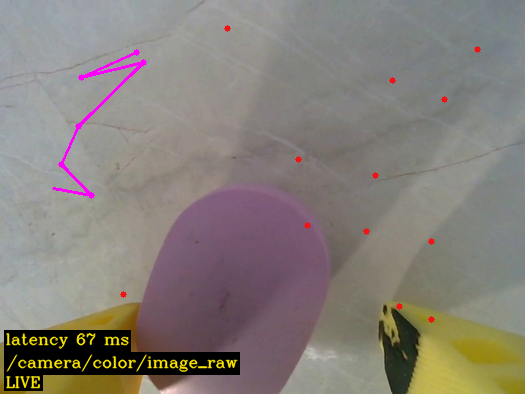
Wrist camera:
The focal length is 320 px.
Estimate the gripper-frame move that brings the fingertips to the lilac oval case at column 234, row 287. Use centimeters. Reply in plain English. 0.7 cm left, 2.0 cm up and 0.9 cm back from the fingertips.
